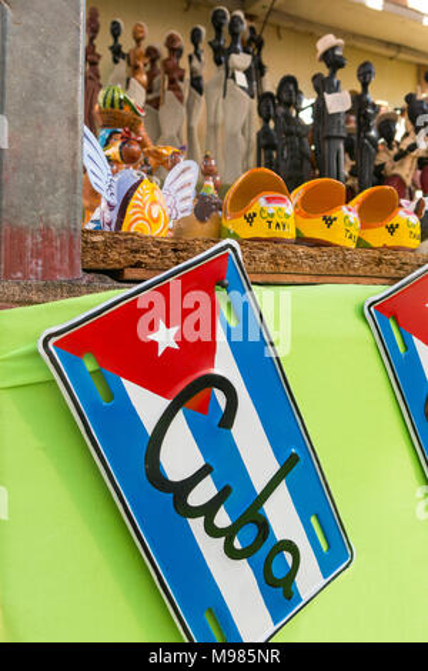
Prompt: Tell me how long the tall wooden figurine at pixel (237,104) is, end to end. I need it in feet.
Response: 1.0 ft.

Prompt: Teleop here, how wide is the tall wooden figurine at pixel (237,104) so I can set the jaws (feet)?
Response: 0.2 ft.

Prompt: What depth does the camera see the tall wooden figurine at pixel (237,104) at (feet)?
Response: 5.3 ft.

